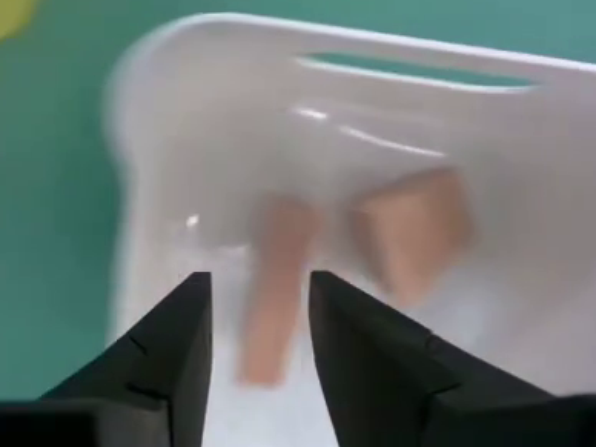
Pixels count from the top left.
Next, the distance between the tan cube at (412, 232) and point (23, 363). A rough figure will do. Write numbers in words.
sixteen centimetres
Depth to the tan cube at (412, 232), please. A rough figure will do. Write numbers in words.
sixteen centimetres
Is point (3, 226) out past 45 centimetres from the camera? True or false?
false
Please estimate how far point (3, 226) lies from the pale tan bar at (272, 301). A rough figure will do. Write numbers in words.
eleven centimetres
